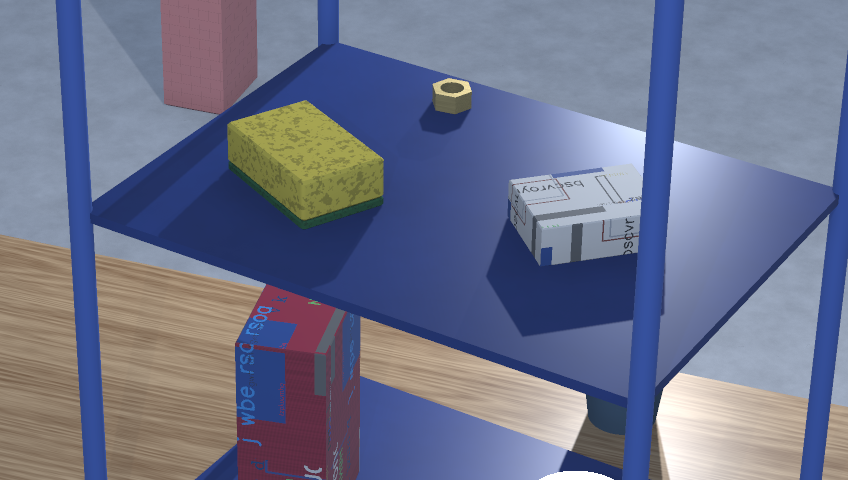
spatial distance the nut at (451, 96) to the box at (298, 390) (feet): 0.8
distance from the sponge at (305, 164) to point (387, 139) (feet): 0.4
the sponge at (305, 164) depth (feet): 5.6
Distance (point (366, 399), point (424, 135)) (feet): 1.0
